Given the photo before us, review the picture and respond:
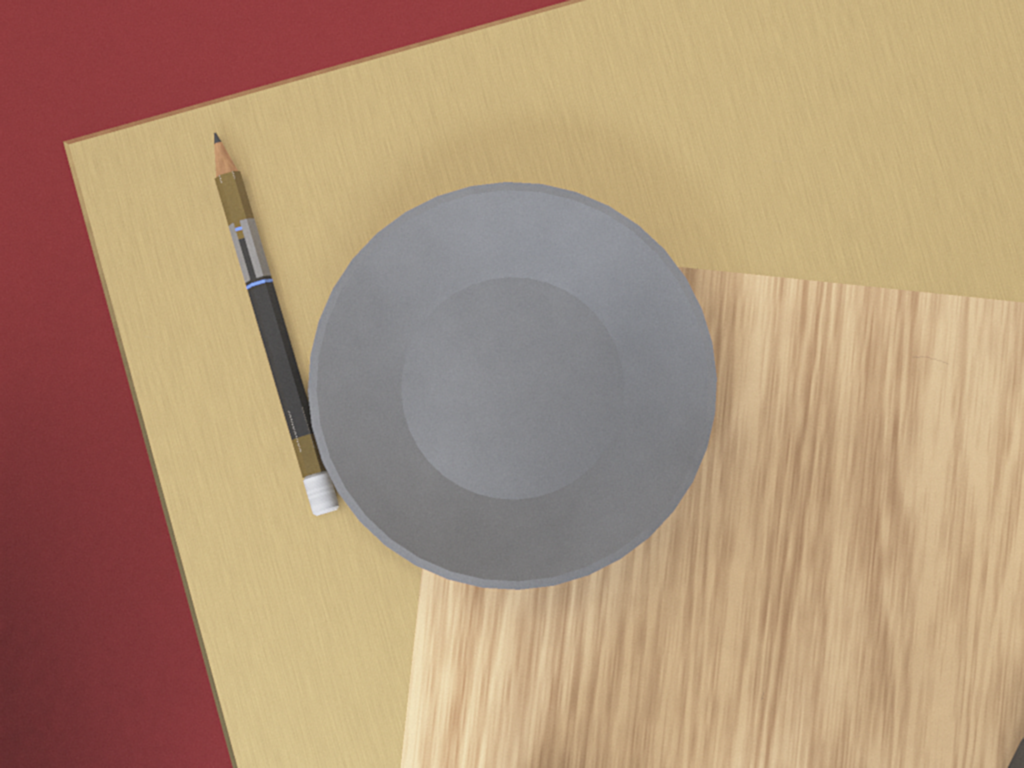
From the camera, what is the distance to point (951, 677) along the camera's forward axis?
0.81 metres

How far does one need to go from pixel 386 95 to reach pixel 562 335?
110 millimetres

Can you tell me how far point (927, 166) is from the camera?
0.82 m

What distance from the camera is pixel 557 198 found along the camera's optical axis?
79.5 cm

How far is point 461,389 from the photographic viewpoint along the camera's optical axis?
810 millimetres

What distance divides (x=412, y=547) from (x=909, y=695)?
0.19 m

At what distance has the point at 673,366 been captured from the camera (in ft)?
2.62

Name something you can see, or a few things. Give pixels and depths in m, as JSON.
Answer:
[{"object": "plate", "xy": [512, 385], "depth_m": 0.810}]

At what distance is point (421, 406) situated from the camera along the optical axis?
0.81 m

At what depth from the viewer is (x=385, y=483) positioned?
797mm

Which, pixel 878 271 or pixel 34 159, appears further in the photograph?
pixel 34 159

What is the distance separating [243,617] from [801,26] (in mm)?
297

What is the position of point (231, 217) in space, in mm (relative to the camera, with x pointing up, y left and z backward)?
(60, 102, -810)

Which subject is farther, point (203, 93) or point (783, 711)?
point (203, 93)

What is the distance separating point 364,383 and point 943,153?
22.8 centimetres

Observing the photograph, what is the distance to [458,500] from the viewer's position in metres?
0.81

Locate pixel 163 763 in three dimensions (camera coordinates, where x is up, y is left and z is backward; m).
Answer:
(-0.275, 0.253, -1.621)
